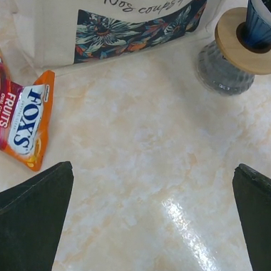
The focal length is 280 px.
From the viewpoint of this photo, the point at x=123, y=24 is 34.2 cm away.
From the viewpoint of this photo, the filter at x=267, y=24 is 33.9 cm away.
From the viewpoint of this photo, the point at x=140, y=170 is 41.7 cm away.
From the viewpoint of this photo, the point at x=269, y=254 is 10.1 cm away.
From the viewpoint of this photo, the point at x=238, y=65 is 39.2 cm away.
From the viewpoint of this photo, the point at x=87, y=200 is 38.9 cm away.
